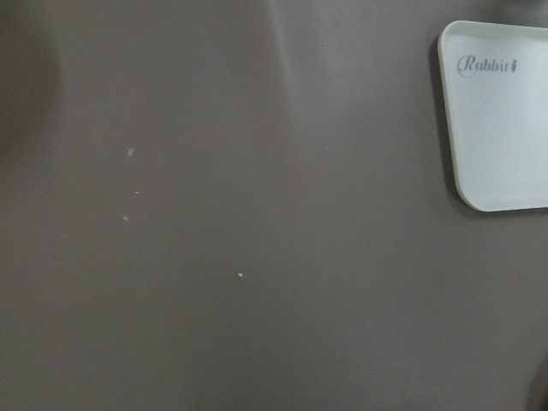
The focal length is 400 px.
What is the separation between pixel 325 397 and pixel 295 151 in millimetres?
244

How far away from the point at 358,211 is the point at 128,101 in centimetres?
24.8

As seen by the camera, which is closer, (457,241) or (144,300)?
(144,300)

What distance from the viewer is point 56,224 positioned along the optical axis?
34.9 cm

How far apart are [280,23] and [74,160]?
24.2 centimetres

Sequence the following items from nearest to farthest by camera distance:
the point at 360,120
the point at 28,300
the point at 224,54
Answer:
1. the point at 28,300
2. the point at 224,54
3. the point at 360,120

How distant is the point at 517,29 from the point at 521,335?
0.354m

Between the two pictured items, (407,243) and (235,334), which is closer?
(235,334)

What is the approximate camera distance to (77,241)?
13.84 inches

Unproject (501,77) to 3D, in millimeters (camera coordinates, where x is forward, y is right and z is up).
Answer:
(458, 262, 150)

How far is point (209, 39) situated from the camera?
0.391 meters

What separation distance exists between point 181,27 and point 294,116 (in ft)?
0.456

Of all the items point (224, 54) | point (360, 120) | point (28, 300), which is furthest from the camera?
point (360, 120)

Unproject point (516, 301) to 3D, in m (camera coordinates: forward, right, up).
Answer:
(0.445, 0.271, -0.105)

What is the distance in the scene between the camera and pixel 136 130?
1.212 ft

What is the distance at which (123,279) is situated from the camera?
357 mm

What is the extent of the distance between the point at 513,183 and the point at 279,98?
0.282 metres

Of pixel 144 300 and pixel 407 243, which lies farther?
pixel 407 243

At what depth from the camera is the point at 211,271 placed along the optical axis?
14.73 inches

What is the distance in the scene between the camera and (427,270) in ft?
1.386

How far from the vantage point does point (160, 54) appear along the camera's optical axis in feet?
1.245

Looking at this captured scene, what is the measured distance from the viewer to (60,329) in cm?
34.3

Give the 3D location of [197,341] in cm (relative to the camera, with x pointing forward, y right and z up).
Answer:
(36.7, -7.1, -12.3)
